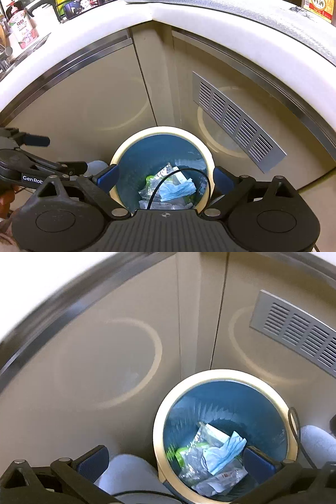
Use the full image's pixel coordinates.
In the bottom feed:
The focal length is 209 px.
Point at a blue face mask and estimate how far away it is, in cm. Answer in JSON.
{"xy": [228, 451], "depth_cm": 52.9}
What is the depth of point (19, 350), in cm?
12.4
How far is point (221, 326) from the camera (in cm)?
38.2
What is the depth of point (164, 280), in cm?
23.9
